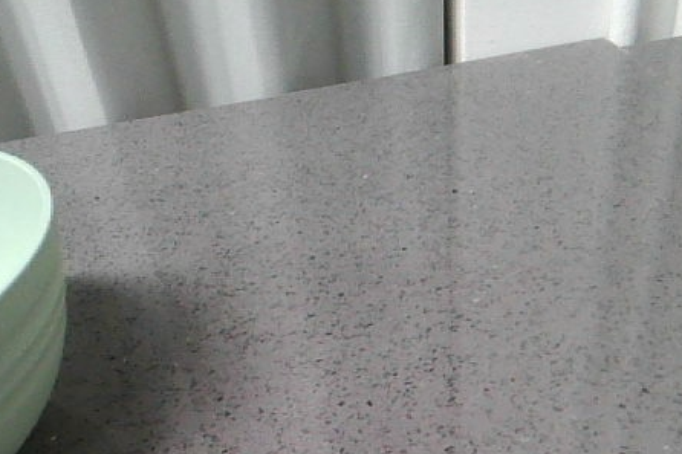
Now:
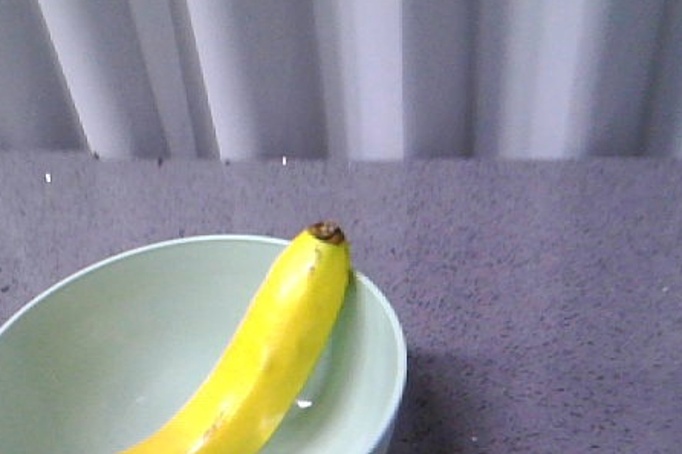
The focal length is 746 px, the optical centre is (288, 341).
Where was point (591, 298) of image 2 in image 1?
[298, 198]
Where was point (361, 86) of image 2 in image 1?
[40, 50]
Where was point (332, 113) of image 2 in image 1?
[19, 88]
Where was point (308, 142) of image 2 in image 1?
[1, 125]
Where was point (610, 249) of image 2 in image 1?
[313, 157]
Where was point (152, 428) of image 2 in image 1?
out of view
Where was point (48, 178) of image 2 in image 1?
out of view
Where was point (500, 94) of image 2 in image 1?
[187, 41]
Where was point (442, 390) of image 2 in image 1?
[153, 305]
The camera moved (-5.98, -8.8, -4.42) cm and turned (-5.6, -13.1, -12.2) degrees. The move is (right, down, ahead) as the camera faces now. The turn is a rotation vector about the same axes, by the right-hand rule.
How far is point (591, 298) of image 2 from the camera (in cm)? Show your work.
Same point in image 1: (298, 198)
Lens distortion: small
Corrected for the turn = (298, 198) rotated by (5.6, 13.1, 12.2) degrees = (514, 139)
Parallax in y = 139 - 298 = -159 px
Pixels from centre = 139 - 341 = -202 px
Depth = (focal length × move down - pixels from centre × move ahead) / parallax = (746 × (-8.8) - (-202) × (-4.42)) / (-159) = (-6564.8 - 892.84) / (-159) = -7457.64 / (-159) = 46.9 cm
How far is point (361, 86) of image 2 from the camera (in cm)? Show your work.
Same point in image 1: (40, 50)
Lens distortion: small
Corrected for the turn = (40, 50) rotated by (5.6, 13.1, 12.2) degrees = (285, -53)
Parallax in y = -53 - 86 = -139 px
Pixels from centre = -53 - 341 = -394 px
Depth = (focal length × move down - pixels from centre × move ahead) / parallax = (746 × (-8.8) - (-394) × (-4.42)) / (-139) = (-6564.8 - 1741.48) / (-139) = -8306.28 / (-139) = 59.8 cm
